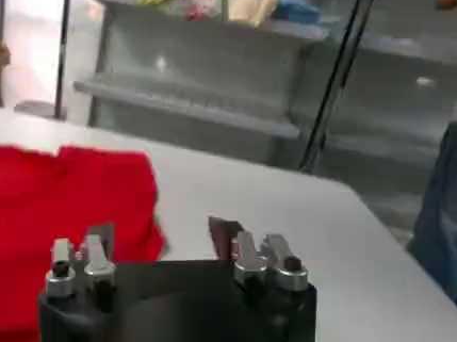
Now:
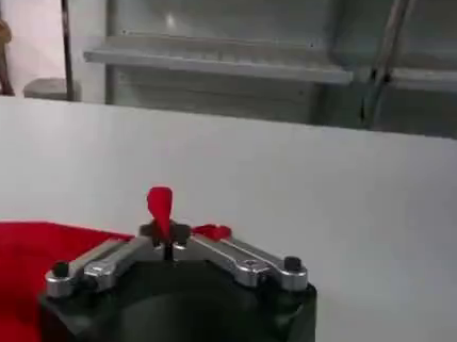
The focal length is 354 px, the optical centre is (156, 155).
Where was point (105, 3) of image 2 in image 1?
[99, 43]
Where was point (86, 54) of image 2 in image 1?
[76, 85]
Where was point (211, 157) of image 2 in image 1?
[158, 172]
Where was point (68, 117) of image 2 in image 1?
[55, 134]
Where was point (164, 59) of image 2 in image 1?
[143, 97]
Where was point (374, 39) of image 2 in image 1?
[318, 104]
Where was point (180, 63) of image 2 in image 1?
[156, 103]
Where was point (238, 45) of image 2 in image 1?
[209, 94]
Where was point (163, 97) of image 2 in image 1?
[140, 131]
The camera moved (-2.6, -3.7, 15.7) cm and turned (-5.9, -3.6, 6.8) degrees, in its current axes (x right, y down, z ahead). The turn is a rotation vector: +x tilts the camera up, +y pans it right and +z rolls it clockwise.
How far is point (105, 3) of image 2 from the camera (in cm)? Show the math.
Same point in image 1: (99, 43)
Lens distortion: small
Without the rotation = (99, 43) rotated by (5.9, 3.6, -6.8) degrees = (104, 9)
Disparity in y = 9 - 3 = 6 px, too small to triangulate
Estimated depth ≈ 146.0 cm
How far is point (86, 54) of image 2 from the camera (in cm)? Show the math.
Same point in image 1: (76, 85)
Lens distortion: small
Without the rotation = (76, 85) rotated by (5.9, 3.6, -6.8) degrees = (87, 56)
Disparity in y = 56 - 54 = 2 px, too small to triangulate
Estimated depth ≈ 124.6 cm
